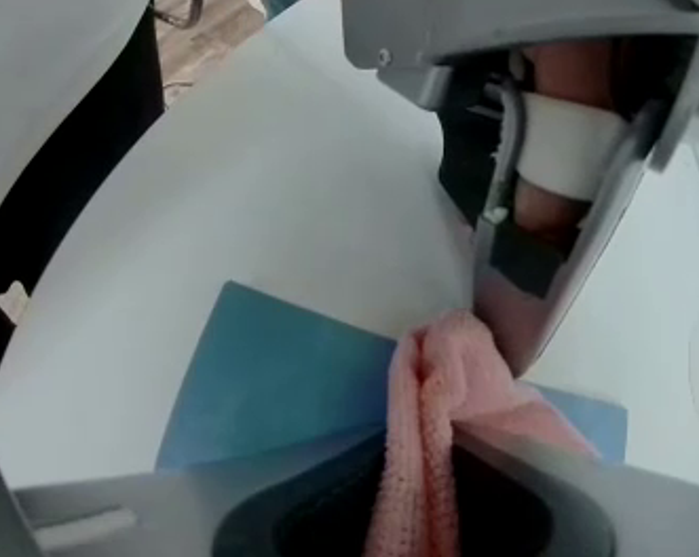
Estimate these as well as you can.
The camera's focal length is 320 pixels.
In the depth comparison of the notebook at (269,389) and point (305,133), the closer one is the notebook at (269,389).
The distance between the lens and point (129,378) is 10.3 centimeters.
The distance from the camera to point (189,79) is 114.9 centimeters.
Of point (421,292) and point (398,3), nearest the camera position is point (398,3).
Of point (345,330) and point (379,193), the lower depth value goes to point (345,330).
Straight-line distance, point (129,378) to the notebook at (269,389): 5.0 centimeters.
